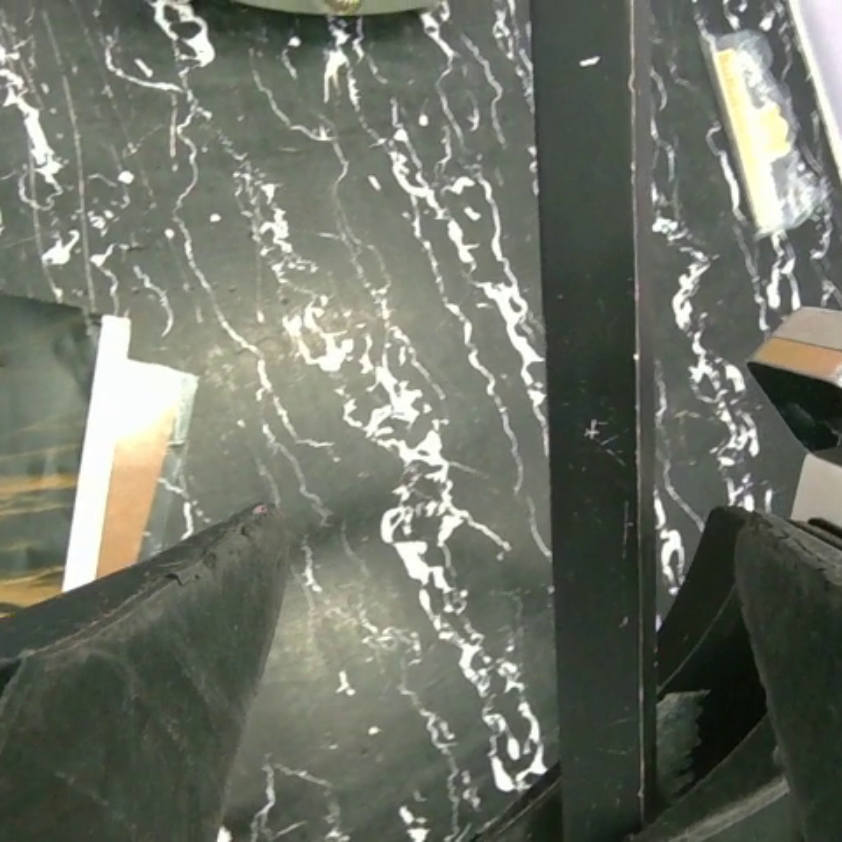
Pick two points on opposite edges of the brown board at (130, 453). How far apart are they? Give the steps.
Physical span ≈ 10.8 cm
Edges: (96, 562), (158, 365)
Span in the image = √((158 - 96)² + (562 - 365)²) = 207 px
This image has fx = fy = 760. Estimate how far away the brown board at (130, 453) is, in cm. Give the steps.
Distance from the camera = focal length · physical span / span in the image = 760 · 10.8 / 207 = 39.7 cm
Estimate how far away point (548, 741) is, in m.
0.517
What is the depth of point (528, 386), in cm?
52.9
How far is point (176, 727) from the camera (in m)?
0.101
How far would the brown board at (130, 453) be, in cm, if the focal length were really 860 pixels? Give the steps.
Distance from the camera = focal length · physical span / span in the image = 860 · 10.8 / 207 = 44.9 cm
